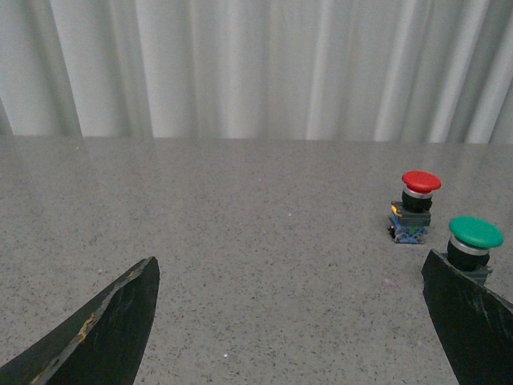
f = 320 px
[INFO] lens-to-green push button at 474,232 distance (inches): 10
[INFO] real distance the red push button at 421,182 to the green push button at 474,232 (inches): 3
